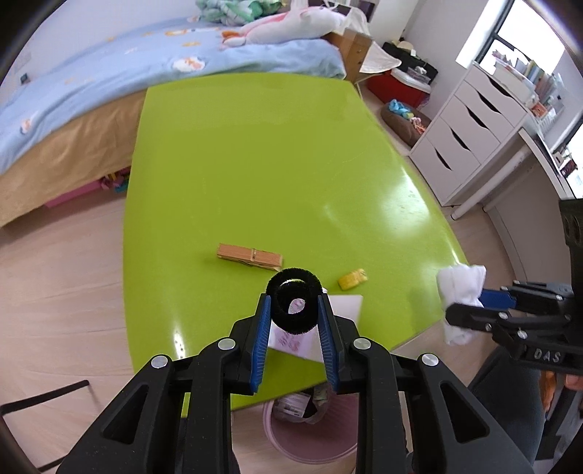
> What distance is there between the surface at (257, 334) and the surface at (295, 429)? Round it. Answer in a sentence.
The distance of the surface at (257, 334) from the surface at (295, 429) is about 0.49 m.
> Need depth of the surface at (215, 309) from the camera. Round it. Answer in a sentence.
The picture puts the surface at (215, 309) at a depth of 0.18 m.
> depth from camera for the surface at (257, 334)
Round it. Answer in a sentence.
Relative to the camera, the surface at (257, 334) sits at a depth of 0.09 m.
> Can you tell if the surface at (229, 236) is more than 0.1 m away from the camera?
yes
